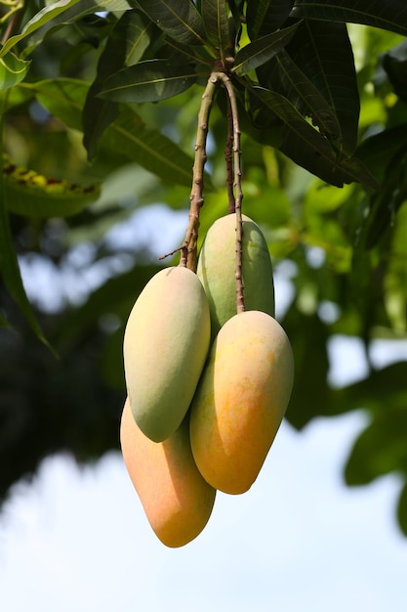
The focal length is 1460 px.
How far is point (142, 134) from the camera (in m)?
1.529
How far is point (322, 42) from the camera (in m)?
1.197
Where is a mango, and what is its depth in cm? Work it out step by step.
Pixel: (241, 401)
Endpoints: (220, 489), (261, 313)
Size in pixels = sqrt((261 - 220)**2 + (489 - 313)**2) = 181 px
Physical size ~ 12.3 cm
Depth = focal length * physical size / size in pixels = 1460 * 12.3 / 181 = 99.2 cm
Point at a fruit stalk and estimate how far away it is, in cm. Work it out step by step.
Pixel: (237, 186)
Endpoints: (225, 74), (243, 311)
Size in pixels = sqrt((243 - 225)**2 + (311 - 74)**2) = 238 px
Physical size ~ 17.4 cm
Depth = focal length * physical size / size in pixels = 1460 * 17.4 / 238 = 106.7 cm
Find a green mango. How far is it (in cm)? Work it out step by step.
Pixel: (166, 350)
Endpoints: (154, 440), (178, 266)
Size in pixels = sqrt((178 - 154)**2 + (440 - 266)**2) = 176 px
Physical size ~ 12.1 cm
Depth = focal length * physical size / size in pixels = 1460 * 12.1 / 176 = 100.4 cm
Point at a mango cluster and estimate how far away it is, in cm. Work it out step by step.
Pixel: (202, 381)
Endpoints: (173, 546), (234, 214)
Size in pixels = sqrt((234 - 173)**2 + (546 - 214)**2) = 338 px
Physical size ~ 23.3 cm
Depth = focal length * physical size / size in pixels = 1460 * 23.3 / 338 = 100.6 cm
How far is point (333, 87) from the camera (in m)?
1.197
